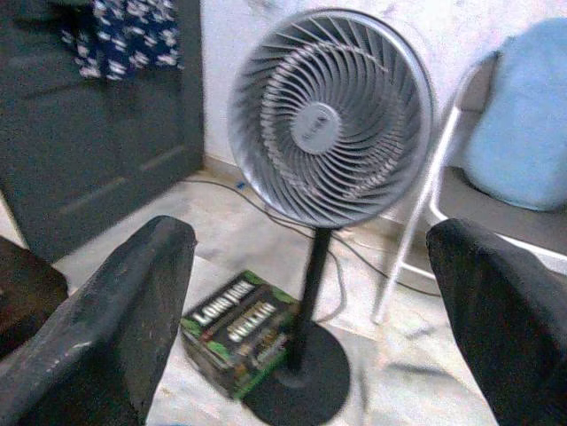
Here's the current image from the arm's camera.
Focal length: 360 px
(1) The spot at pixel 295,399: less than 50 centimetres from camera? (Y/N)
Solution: N.
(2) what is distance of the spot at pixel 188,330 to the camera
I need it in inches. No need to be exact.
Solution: Roughly 32 inches.
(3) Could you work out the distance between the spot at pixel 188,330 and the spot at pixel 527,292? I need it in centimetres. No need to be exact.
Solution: Roughly 82 centimetres.
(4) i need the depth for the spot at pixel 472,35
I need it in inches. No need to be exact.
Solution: Roughly 38 inches.
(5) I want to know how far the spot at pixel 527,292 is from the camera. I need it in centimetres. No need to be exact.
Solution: Roughly 6 centimetres.
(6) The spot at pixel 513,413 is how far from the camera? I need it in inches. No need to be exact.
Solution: Roughly 3 inches.
